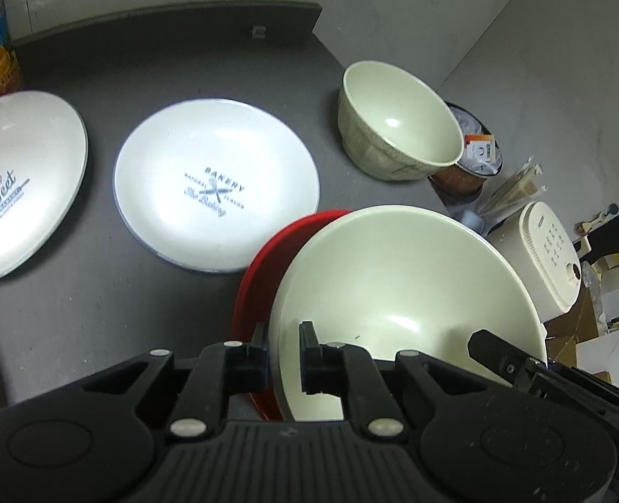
<question>From this vantage point, how far off is the dark grey counter at pixel <164, 65>?
A) 0.583 m B) 0.185 m C) 0.328 m</question>
<answer>C)</answer>
<question>From this vantage point, how far off is the large cream ceramic bowl at pixel <404, 290>?
A) 0.185 m B) 0.130 m</question>
<answer>A)</answer>
<question>From this vantage point, how far off is the point at <557, 292>?
A) 0.423 m B) 0.262 m</question>
<answer>A)</answer>
<question>From this vantage point, how far off is the smaller cream bowl at pixel <399, 121>?
A) 0.796 m B) 3.628 m C) 1.700 m D) 0.373 m</question>
<answer>D)</answer>
<question>From this vantage point, how far off is the point at <62, 105>?
A) 0.328 m B) 0.226 m</question>
<answer>B)</answer>
<question>From this vantage point, how far off is the point at <566, 269>?
A) 0.464 m B) 0.721 m</question>
<answer>A)</answer>
